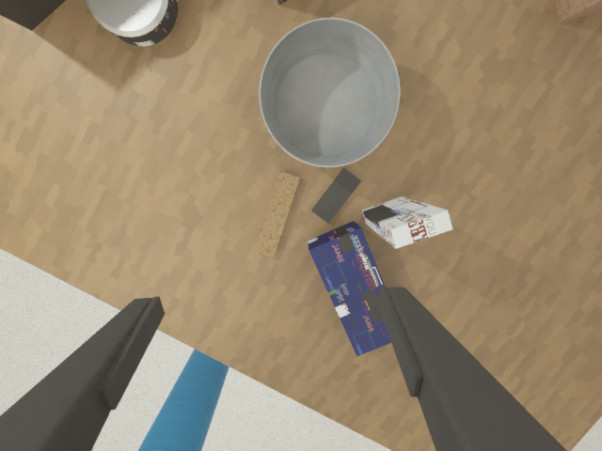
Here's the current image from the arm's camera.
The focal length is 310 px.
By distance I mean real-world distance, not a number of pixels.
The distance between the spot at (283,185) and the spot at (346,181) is 8 cm.
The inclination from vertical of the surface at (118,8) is 90°.
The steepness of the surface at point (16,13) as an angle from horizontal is 90°.
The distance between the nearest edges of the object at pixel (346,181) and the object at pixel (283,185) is 3 cm.
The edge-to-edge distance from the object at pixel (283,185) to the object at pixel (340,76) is 3 cm.
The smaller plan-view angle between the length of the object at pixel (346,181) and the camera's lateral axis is 53°.
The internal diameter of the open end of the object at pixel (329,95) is 14 cm.
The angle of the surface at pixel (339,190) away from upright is 90°.
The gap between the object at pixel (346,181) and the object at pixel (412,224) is 2 cm.
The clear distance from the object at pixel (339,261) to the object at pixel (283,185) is 3 cm.
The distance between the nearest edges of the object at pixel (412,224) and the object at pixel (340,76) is 6 cm.
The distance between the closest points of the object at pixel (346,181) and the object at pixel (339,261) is 1 cm.
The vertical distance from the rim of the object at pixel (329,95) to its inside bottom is 6 cm.
